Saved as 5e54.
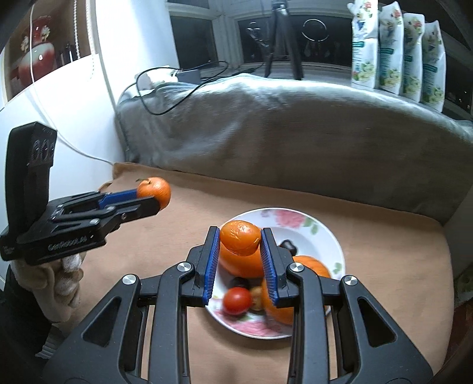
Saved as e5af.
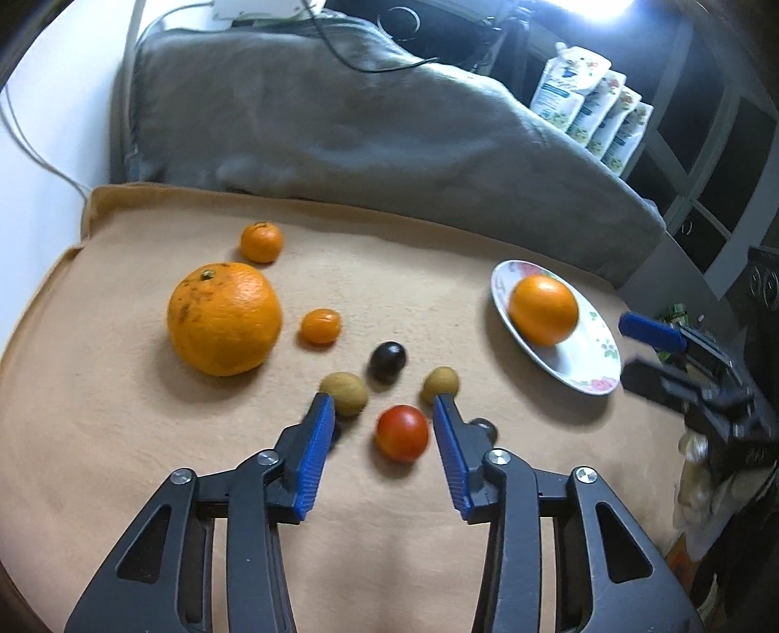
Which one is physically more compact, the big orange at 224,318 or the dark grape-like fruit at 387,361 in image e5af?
The dark grape-like fruit

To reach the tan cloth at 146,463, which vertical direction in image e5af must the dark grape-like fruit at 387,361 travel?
Down

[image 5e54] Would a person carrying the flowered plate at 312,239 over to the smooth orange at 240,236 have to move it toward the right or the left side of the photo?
Left

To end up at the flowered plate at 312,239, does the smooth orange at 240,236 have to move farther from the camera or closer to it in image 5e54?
Farther

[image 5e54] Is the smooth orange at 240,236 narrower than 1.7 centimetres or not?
No

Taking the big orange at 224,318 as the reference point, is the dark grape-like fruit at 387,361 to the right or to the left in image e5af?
Right

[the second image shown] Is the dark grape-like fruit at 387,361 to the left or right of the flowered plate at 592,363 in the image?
Left

